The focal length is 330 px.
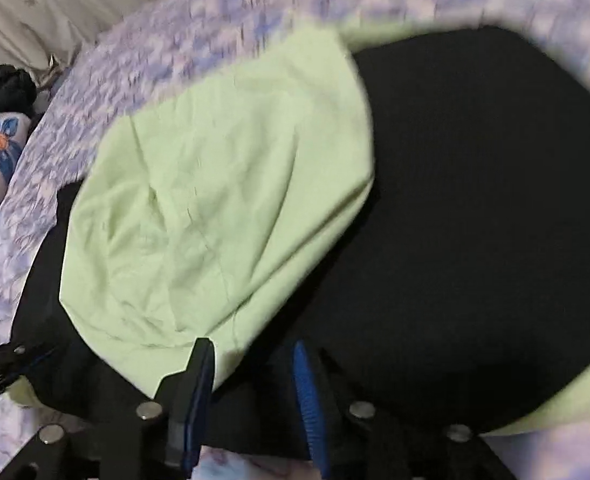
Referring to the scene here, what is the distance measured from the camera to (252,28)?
1.233 feet

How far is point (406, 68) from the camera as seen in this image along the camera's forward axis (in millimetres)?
201

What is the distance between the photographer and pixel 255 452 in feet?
0.428

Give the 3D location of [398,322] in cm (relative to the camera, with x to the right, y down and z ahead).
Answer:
(4.5, 3.5, 13.4)

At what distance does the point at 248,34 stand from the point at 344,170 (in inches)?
12.84

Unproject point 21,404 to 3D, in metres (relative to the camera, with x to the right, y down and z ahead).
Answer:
(-0.269, 0.162, 0.213)

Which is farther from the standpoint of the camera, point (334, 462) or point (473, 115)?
point (473, 115)

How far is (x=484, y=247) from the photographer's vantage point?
13.1 centimetres

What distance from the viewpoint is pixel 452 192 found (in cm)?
15.0

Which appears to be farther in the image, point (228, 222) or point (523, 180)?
point (228, 222)

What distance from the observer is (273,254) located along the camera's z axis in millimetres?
155

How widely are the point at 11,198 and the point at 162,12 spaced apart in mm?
628

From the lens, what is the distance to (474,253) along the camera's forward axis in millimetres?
132

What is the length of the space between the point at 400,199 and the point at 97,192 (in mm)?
238

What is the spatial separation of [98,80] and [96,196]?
0.571 m

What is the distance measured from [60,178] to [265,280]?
522 millimetres

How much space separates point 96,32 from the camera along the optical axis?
1018 millimetres

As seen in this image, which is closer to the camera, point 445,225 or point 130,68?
point 445,225

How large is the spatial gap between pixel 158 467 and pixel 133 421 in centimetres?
1.3

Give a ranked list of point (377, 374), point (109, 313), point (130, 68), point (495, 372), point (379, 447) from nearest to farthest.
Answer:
point (379, 447)
point (495, 372)
point (377, 374)
point (109, 313)
point (130, 68)

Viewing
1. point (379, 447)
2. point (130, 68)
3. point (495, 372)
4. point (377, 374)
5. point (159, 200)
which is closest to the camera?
point (379, 447)

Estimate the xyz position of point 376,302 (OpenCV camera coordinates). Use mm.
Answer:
(37, 27, 142)

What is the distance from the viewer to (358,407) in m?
0.076
